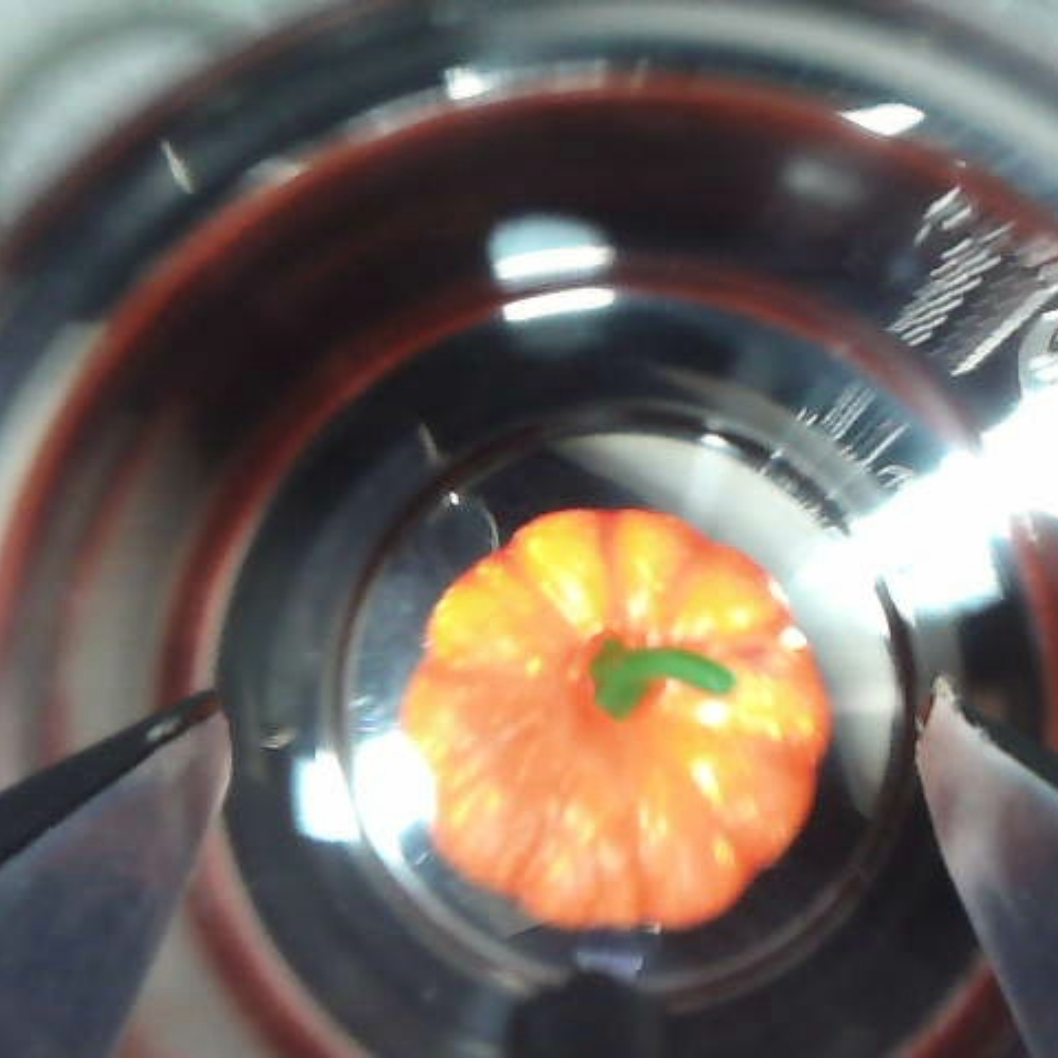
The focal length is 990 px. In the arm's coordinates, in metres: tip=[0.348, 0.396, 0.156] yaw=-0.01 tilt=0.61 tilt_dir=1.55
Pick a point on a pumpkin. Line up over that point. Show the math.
Pumpkin: at (616, 710)
Going straight down, the gripper lands at: (573, 728)
Offset right in the image: about 0.007 m
Offset up in the image: about 0.003 m
Image right, in the arm's axes = (cos(yaw), sin(yaw)) = (cos(-0.01), sin(-0.01)) = (1.000, -0.010)
Image up, in the arm's axes = (-sin(yaw), cos(yaw)) = (0.010, 1.000)
Move = offset right * image right + offset up * image up = 0.007 * (1.000, -0.010) + 0.003 * (0.010, 1.000) = (0.007, 0.003) m
Target = tip + move = (0.348, 0.396) + (0.007, 0.003) = (0.355, 0.399) m
Distance to move = sqrt(0.007^2 + 0.003^2) = 0.008 m
Lined up to begin with (within 0.02 m)? 0.008 < 0.02, so yes
